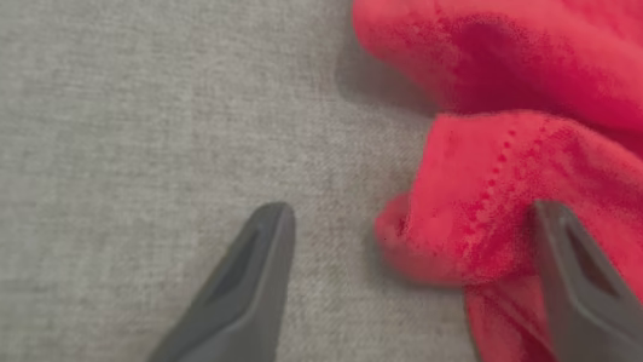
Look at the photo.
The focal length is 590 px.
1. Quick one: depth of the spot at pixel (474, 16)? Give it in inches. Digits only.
4.2
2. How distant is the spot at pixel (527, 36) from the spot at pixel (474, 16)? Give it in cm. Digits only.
1.1
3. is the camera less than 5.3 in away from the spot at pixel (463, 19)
yes
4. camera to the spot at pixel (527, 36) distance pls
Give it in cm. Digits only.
10.3
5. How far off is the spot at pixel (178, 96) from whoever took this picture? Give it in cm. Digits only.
12.0
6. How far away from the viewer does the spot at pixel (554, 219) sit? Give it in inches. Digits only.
3.6
